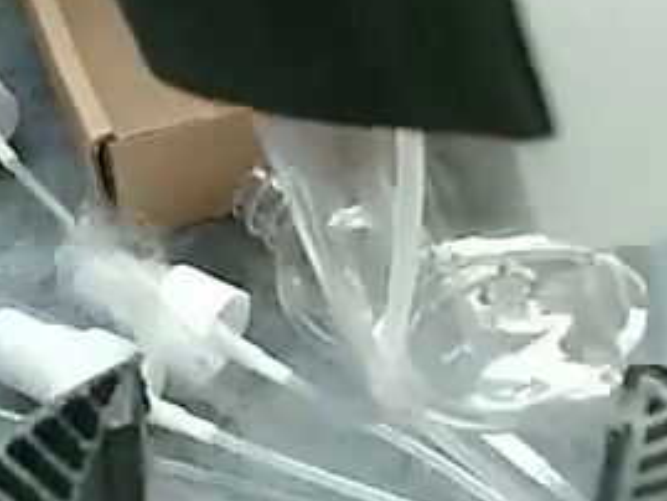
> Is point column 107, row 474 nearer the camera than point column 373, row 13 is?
no
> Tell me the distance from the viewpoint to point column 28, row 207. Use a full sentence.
From the look of it, point column 28, row 207 is 27.5 cm from the camera.
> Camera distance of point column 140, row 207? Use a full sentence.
The estimated depth of point column 140, row 207 from the camera is 25.7 cm.
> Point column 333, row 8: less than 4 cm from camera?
no
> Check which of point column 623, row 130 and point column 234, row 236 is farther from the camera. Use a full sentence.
In terms of distance to the camera, between point column 623, row 130 and point column 234, row 236 the larger belongs to point column 234, row 236.
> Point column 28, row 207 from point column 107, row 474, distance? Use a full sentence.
A string stretched from point column 28, row 207 to point column 107, row 474 would measure 16.6 cm.
